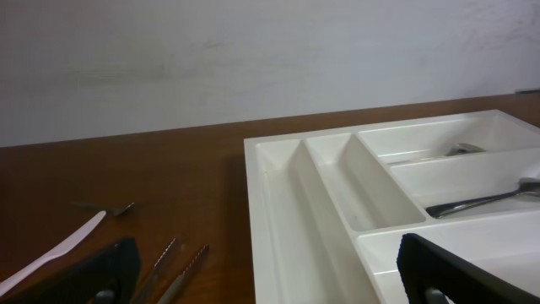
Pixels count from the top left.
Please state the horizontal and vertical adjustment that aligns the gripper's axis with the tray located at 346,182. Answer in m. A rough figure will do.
Right: 0.11 meters, down: 0.14 meters.
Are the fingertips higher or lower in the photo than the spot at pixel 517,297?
Higher.
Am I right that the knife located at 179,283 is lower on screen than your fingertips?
Yes.
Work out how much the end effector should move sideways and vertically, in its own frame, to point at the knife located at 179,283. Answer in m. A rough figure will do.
Left: 0.09 meters, down: 0.17 meters.
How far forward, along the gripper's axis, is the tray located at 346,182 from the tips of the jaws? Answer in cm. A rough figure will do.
27 centimeters.
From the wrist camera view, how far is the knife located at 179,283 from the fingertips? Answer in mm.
225 millimeters.
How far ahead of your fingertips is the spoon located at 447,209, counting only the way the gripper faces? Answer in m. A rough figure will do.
0.20 meters.
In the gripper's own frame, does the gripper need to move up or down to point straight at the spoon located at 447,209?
Down.
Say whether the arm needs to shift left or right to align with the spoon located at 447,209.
Right.
